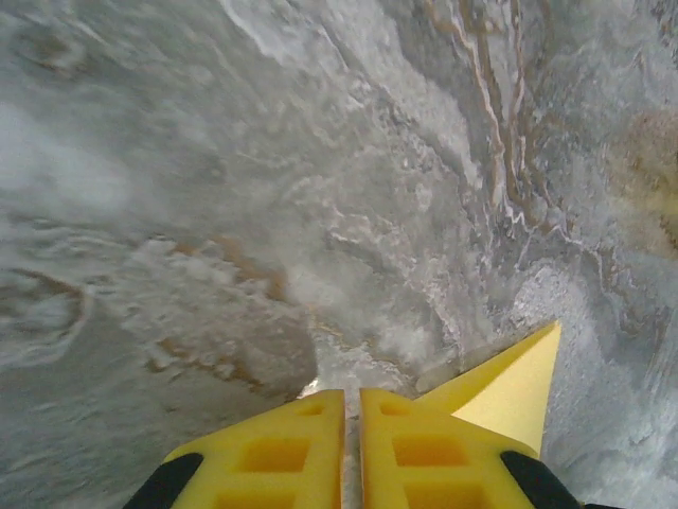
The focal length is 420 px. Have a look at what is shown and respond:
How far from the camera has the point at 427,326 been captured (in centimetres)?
11.6

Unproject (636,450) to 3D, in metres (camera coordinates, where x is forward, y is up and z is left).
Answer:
(0.266, -0.126, -0.189)

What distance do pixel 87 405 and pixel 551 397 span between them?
0.172 m

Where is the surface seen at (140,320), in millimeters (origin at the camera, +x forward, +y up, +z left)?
(72, -11, 36)

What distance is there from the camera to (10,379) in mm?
64

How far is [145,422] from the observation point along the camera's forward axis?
78 mm

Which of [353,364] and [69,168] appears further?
[353,364]

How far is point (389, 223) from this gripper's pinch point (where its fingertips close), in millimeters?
44

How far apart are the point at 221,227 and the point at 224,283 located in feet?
0.036

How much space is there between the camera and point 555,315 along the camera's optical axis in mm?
158

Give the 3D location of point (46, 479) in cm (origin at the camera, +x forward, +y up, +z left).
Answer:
(7.0, -3.8, 5.1)

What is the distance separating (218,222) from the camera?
0.249 ft

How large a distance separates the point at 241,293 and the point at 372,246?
3.3 cm

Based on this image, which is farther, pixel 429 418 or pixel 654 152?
pixel 654 152

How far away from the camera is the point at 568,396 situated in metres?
0.184

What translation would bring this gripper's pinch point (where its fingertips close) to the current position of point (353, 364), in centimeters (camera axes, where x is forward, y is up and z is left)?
(1.1, 0.8, -0.1)

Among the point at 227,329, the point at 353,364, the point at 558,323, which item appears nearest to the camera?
the point at 227,329

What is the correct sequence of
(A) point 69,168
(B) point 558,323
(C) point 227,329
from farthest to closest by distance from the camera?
(B) point 558,323 → (C) point 227,329 → (A) point 69,168

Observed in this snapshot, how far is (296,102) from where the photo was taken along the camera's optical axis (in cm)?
7.8

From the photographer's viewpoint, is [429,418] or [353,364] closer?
[429,418]

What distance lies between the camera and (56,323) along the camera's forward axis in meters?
0.065

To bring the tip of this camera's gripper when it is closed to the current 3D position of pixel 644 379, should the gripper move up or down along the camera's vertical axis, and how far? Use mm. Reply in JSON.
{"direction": "down", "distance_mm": 37}

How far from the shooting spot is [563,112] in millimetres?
127

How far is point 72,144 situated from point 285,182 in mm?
35

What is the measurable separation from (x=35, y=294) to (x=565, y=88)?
0.141 metres

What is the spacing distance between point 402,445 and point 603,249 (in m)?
0.141

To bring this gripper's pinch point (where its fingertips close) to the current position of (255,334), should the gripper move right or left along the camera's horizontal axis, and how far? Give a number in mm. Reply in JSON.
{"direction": "left", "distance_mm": 20}
